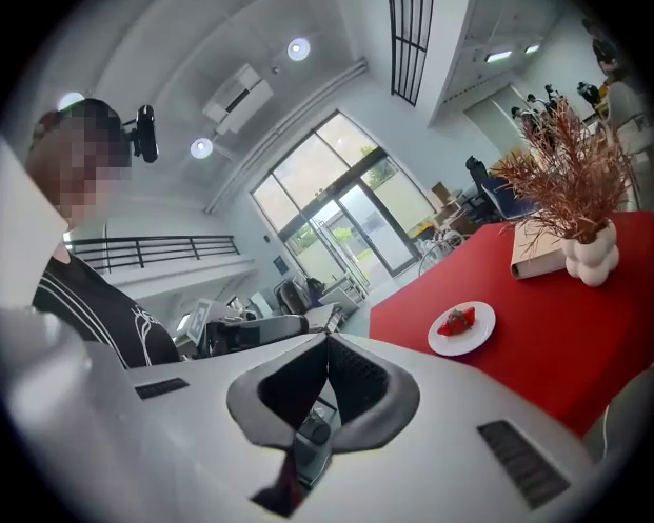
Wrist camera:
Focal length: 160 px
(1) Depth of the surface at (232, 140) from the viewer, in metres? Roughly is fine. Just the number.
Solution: 3.21
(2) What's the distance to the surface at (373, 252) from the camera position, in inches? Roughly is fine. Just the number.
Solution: 145
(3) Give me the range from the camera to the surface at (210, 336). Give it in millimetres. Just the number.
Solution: 175
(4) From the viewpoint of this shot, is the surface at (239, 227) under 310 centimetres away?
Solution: no
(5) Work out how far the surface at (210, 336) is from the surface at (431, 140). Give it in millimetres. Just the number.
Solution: 4551
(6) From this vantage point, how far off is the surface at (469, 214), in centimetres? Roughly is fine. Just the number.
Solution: 204
